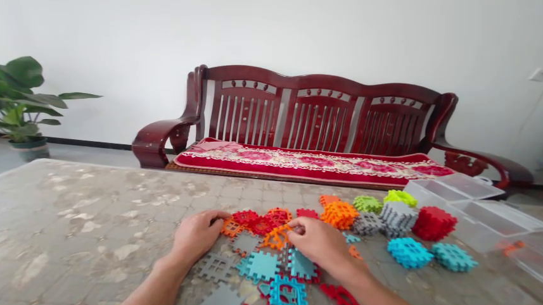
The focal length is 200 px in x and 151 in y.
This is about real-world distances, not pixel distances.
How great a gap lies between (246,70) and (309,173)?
90.4 centimetres

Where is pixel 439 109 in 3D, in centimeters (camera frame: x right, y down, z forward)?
(110.9, -38.0, 133.3)

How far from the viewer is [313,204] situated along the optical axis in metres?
0.546

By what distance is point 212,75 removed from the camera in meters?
1.226

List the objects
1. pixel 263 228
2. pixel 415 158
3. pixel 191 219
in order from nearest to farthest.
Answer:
pixel 191 219
pixel 263 228
pixel 415 158

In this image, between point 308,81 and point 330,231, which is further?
point 308,81

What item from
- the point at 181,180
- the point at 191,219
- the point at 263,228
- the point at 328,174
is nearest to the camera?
the point at 191,219

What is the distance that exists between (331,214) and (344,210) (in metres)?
0.032

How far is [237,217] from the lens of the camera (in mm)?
448

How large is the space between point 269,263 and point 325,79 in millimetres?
1322

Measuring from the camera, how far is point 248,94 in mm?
1291

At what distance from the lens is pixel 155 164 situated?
0.878 m

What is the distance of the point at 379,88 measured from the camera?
132.0 centimetres

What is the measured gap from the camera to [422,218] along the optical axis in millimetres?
464

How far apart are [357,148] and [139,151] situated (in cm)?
130.7

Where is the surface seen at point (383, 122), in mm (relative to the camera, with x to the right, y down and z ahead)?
(774, -273, 1389)

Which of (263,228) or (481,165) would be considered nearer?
(263,228)

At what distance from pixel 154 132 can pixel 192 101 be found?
0.507 m

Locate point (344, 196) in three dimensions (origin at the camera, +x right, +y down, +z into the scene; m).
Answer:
(0.215, 0.173, 0.597)

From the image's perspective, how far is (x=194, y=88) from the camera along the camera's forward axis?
1.211 metres

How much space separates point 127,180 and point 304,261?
1.711ft

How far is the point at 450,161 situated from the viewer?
4.205 ft

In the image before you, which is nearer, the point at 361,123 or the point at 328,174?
the point at 328,174
